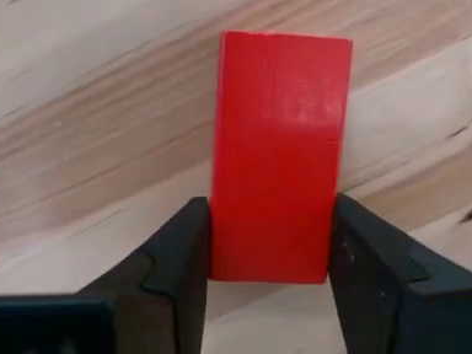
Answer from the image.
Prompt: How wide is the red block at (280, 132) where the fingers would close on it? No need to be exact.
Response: roughly 3 cm

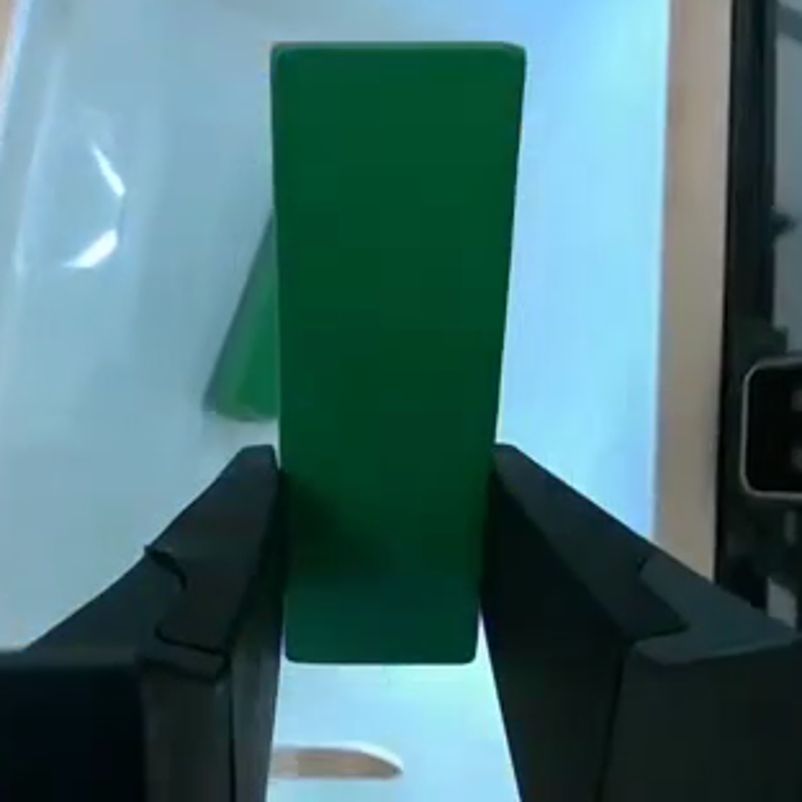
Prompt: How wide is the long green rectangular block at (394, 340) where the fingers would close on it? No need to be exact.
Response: roughly 2 cm

